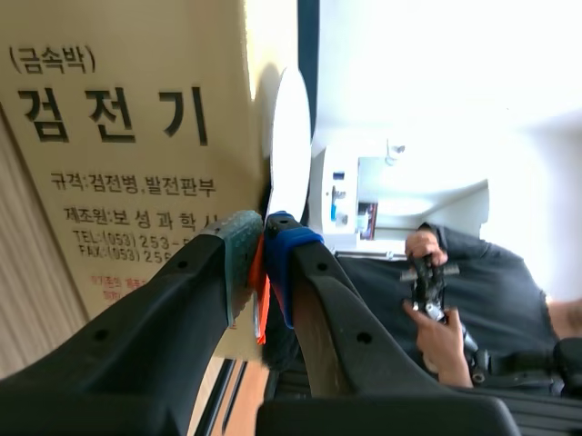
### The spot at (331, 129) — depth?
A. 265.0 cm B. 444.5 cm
A

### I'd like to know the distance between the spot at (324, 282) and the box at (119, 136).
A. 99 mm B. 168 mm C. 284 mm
A

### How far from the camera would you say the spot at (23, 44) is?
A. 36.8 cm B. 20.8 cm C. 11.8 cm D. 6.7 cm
C

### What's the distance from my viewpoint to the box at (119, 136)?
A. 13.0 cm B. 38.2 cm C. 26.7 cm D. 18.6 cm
A

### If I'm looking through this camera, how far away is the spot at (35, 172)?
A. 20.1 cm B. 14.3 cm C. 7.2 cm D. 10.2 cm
B

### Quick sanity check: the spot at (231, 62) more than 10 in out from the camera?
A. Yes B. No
B

